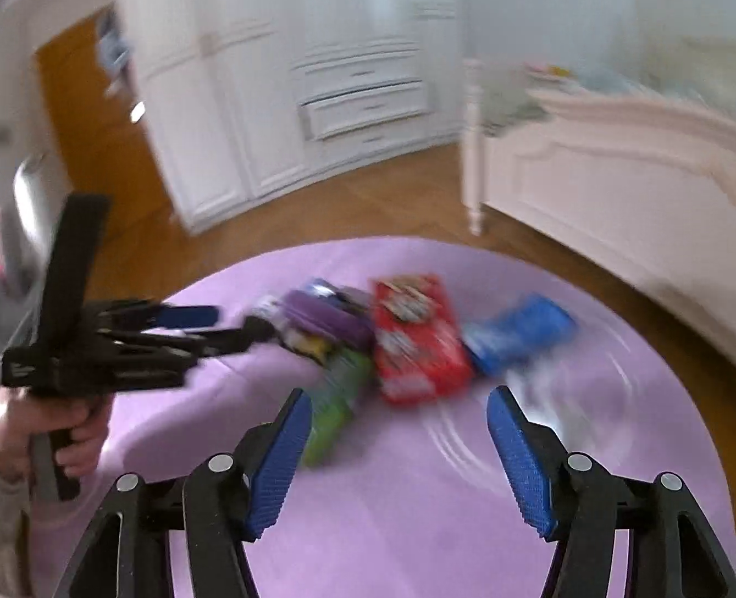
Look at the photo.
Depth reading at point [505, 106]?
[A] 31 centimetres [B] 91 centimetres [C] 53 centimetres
[B]
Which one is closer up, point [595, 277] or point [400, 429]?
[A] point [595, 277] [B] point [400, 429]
[B]
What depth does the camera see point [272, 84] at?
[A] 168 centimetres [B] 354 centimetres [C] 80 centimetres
[A]
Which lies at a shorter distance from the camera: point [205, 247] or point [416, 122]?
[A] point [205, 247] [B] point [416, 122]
[A]
